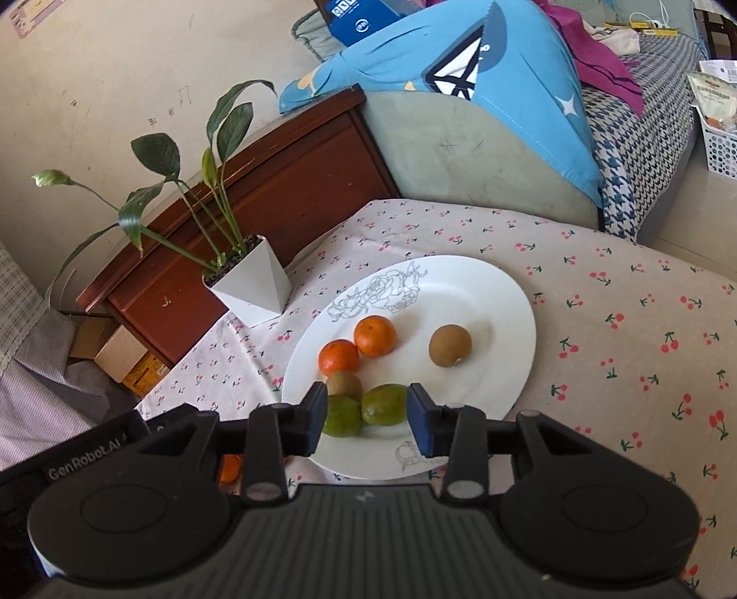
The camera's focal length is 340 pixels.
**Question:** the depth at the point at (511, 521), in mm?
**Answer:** 46 mm.

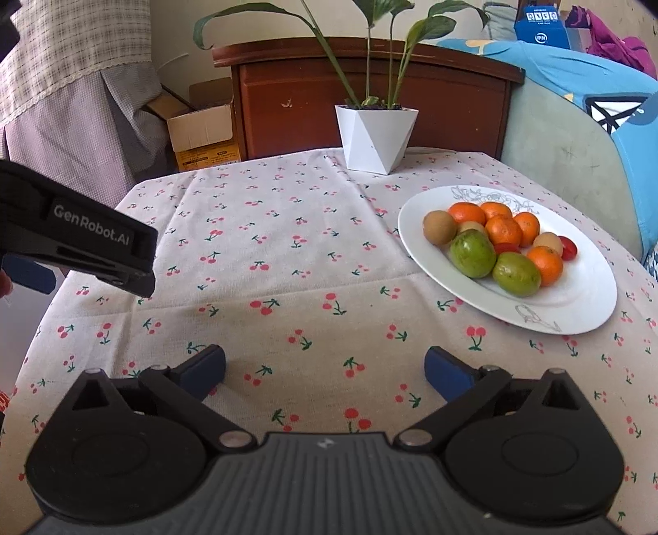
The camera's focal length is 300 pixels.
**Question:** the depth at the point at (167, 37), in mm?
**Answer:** 540 mm.

